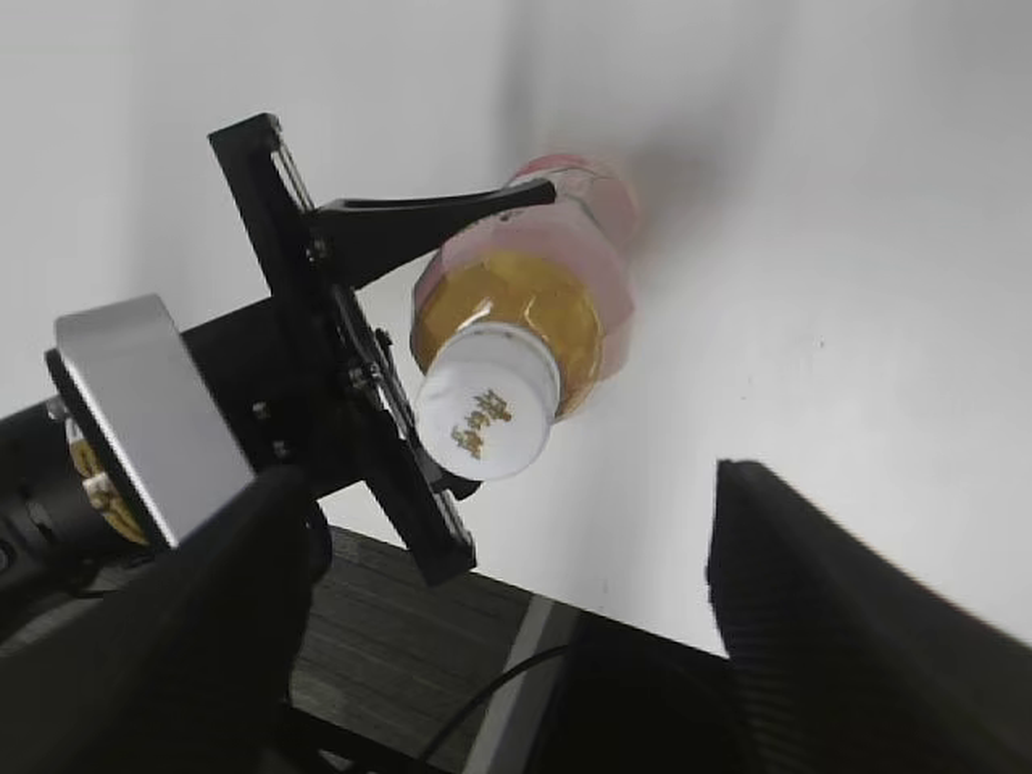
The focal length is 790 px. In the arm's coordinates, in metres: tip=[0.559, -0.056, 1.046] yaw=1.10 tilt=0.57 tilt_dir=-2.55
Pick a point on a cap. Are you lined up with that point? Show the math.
Cap: at (489, 413)
Where the gripper would land: (794, 327)
Error right in the picture ≈ -0.026 m
Error up in the picture ≈ 0.006 m (measured in the arm's xy plane; from this camera angle, the point appears below the landing spot)
Picture right, in the arm's axes = (cos(yaw), sin(yaw)) = (cos(1.10), sin(1.10)) = (0.454, 0.891)
Picture up, in the arm's axes = (-sin(yaw), cos(yaw)) = (-0.891, 0.454)
Move = error right · picture right + error up · picture up = -0.026 · (0.454, 0.891) + 0.006 · (-0.891, 0.454) = (-0.017, -0.020) m
Goal = tip + move = (0.559, -0.056) + (-0.017, -0.020) = (0.542, -0.076) m
Distance to move = √((-0.017)² + (-0.020)²) = 0.026 m
Lined up (within 0.02 m)? 0.026 ≥ 0.02, so no
